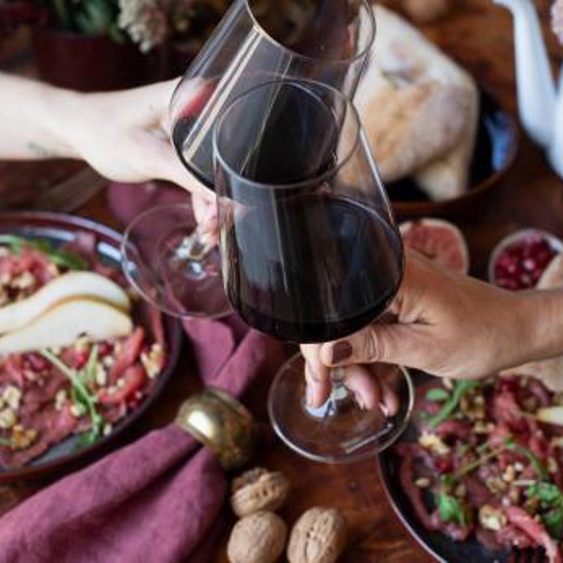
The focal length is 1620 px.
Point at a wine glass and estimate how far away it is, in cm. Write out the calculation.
Location: (310, 252)
Endpoints: (278, 83), (349, 459)
Size in the image = √((349 − 278)² + (459 − 83)²) = 383 px
True size ≈ 18.3 cm
Depth = focal length × true size ÷ size in the image = 1620 × 18.3 ÷ 383 = 77.4 cm
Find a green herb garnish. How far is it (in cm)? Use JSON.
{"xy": [33, 244], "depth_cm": 102.2}
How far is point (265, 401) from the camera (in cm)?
97.2
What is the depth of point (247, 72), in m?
0.812
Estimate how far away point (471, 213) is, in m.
1.074
